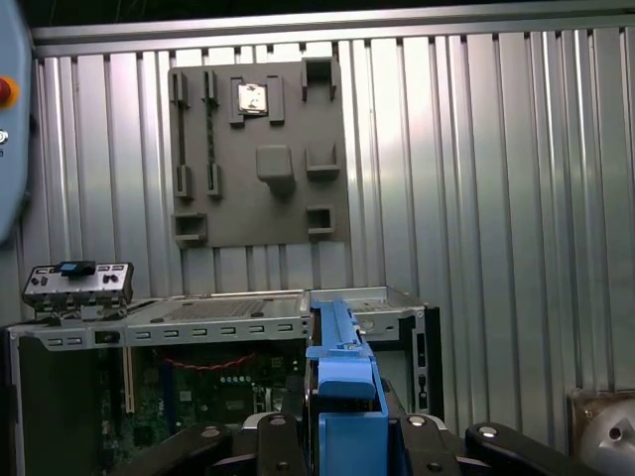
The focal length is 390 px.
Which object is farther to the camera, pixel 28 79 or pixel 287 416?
pixel 28 79

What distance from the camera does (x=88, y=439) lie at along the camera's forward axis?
1.406 ft

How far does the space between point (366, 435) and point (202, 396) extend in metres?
0.391

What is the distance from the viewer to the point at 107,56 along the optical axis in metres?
0.477

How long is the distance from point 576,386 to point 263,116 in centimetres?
51.0

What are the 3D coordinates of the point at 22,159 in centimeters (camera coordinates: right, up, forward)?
(-33.4, 9.5, 43.9)

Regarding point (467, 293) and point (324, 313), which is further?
point (467, 293)

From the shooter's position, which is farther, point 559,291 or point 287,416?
point 559,291

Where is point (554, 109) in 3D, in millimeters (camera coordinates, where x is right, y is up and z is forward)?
(296, 168, 486)

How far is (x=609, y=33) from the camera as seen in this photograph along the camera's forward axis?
0.488 m

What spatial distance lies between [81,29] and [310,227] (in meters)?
0.369

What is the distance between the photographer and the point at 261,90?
0.460 meters

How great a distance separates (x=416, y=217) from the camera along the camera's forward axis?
1.578 ft

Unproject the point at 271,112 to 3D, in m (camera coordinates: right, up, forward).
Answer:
(-0.054, 0.153, 0.457)

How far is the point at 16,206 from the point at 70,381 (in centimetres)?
21.0

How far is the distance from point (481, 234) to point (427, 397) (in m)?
0.247

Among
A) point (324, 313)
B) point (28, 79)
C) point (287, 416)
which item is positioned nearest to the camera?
point (287, 416)

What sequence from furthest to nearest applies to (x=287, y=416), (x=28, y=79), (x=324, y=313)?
(x=28, y=79), (x=324, y=313), (x=287, y=416)

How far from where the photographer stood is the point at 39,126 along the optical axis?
471 mm

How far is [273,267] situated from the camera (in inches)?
18.71

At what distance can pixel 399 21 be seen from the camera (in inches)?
19.00

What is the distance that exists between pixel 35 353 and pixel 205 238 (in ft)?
0.643

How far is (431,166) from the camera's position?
482 millimetres
